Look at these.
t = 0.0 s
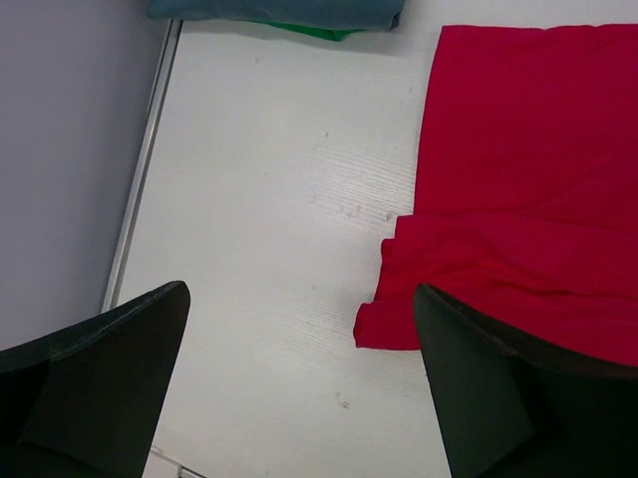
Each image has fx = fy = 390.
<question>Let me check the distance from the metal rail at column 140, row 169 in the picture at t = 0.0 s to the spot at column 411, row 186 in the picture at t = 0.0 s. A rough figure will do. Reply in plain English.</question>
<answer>Roughly 31cm in a straight line.</answer>
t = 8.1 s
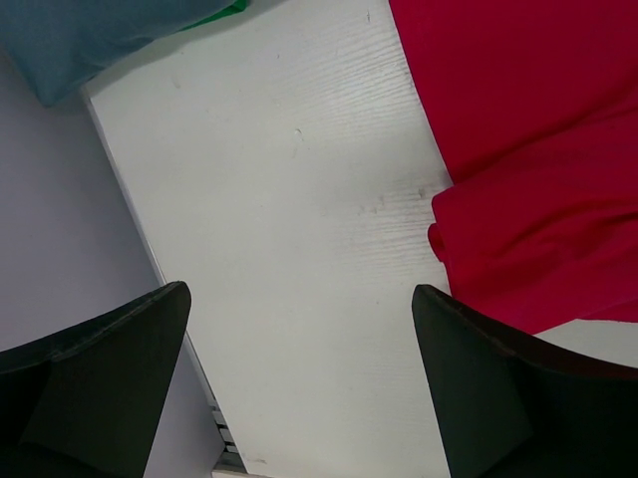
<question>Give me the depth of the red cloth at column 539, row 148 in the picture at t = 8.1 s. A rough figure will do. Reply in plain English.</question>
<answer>About 23cm from the camera.</answer>
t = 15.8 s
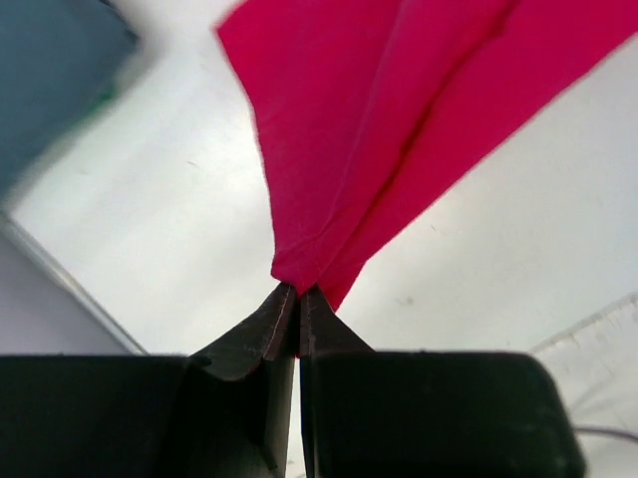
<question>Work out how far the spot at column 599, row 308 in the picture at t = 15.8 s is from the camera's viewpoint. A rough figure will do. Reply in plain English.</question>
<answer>Depth: 42cm.</answer>
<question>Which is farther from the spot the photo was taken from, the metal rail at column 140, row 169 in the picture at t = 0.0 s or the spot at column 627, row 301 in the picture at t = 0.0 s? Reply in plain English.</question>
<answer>Probably the metal rail at column 140, row 169 in the picture at t = 0.0 s.</answer>
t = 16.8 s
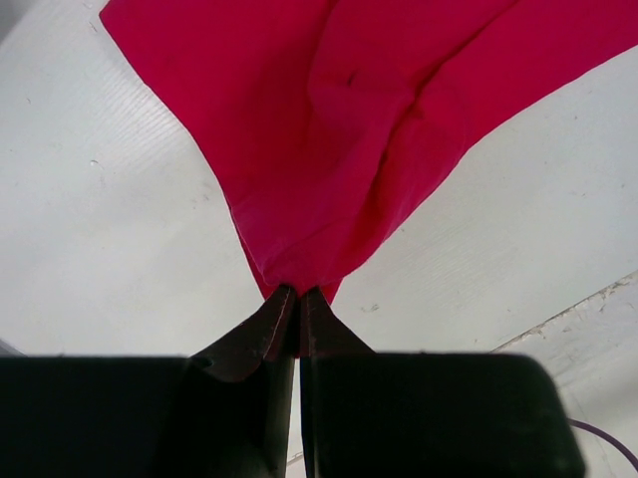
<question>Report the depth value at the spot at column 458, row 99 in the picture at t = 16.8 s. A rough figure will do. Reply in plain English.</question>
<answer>The camera is 27cm from the spot at column 458, row 99 in the picture at t = 16.8 s.</answer>
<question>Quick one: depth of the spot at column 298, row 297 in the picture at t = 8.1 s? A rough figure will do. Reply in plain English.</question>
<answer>It's about 36cm away.</answer>
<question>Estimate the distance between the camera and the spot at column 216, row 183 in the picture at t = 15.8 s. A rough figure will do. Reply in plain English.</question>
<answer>39cm or so.</answer>
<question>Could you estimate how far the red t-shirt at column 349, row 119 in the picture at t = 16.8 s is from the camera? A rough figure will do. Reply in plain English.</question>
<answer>It's 25cm away.</answer>
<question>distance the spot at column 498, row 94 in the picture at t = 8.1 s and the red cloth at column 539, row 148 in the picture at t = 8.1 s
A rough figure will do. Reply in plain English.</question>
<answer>Straight line: 4cm.</answer>
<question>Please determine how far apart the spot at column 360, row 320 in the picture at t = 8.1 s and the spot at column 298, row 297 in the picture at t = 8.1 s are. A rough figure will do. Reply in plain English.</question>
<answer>About 6cm apart.</answer>
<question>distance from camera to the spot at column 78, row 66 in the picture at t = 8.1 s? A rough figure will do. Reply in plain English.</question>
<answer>It's about 28cm away.</answer>
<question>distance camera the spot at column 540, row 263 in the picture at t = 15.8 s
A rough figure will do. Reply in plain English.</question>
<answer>I'd say 41cm.</answer>
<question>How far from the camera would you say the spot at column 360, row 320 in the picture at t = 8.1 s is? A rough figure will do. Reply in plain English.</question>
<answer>Somewhere near 34cm.</answer>
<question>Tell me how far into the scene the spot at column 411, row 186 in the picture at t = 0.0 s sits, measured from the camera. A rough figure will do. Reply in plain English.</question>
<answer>It's about 37cm away.</answer>
